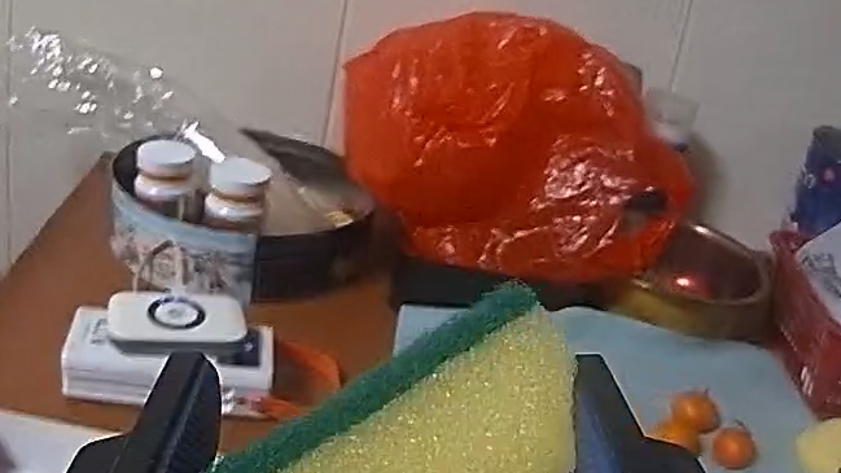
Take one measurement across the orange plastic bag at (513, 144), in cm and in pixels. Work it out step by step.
Real span ≈ 31.9 cm
Opposite edges: (345, 128), (684, 162)
Span in pixels = √((684 − 345)² + (162 − 128)²) = 341 px
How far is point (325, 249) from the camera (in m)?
0.699
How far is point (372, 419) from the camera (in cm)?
9.8
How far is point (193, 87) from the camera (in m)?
0.892
